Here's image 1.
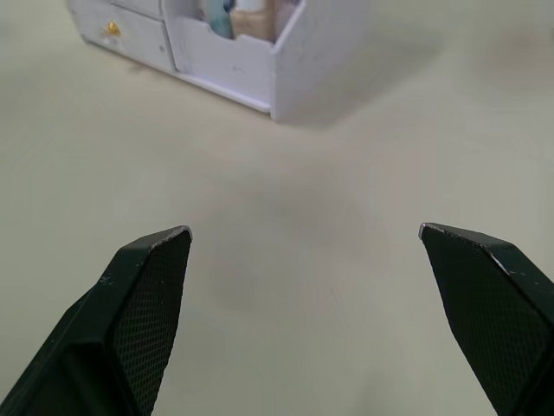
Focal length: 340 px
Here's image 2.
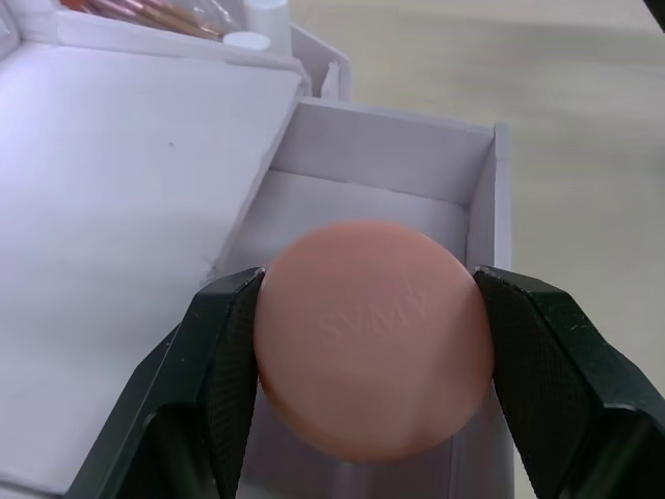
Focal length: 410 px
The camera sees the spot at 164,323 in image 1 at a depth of 3.1 inches.
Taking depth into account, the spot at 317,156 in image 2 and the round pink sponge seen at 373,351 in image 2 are 4.6 inches apart.
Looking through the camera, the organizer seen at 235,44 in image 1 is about 10.8 inches away.
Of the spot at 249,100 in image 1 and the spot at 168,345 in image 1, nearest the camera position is the spot at 168,345 in image 1.
